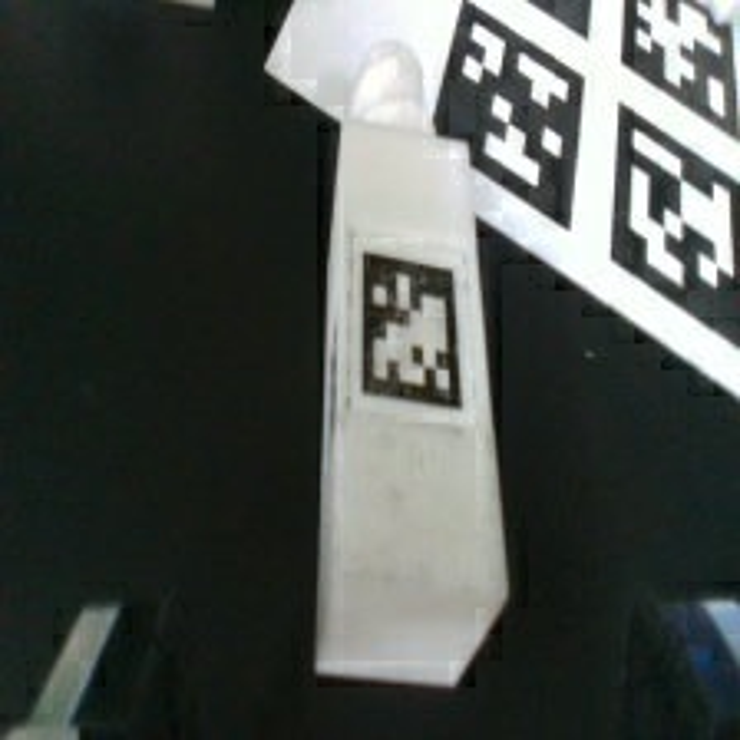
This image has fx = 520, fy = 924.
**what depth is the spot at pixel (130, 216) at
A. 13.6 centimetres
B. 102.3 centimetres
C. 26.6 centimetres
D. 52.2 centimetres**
A

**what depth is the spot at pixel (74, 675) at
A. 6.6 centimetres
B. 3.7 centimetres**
A

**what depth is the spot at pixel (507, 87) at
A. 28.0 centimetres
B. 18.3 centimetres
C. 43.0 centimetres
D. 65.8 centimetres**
B

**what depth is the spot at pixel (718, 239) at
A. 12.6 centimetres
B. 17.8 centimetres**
B

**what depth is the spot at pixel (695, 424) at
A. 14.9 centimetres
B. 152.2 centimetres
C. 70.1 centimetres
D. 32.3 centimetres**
A

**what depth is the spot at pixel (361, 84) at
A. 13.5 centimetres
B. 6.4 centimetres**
A

